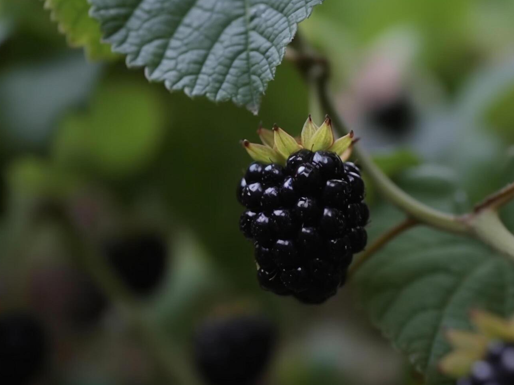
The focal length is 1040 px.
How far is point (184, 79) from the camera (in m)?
0.177
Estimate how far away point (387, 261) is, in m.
0.218
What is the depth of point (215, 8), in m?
0.182
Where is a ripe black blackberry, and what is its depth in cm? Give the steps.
Location: (304, 217)
Endpoints: (303, 302), (310, 119)
Size in the image = sqrt((310 - 303)^2 + (302 - 119)^2) = 183 px
Physical size: about 3.0 cm
Depth = focal length * physical size / size in the image = 1040 * 3.0 / 183 = 17.0 cm
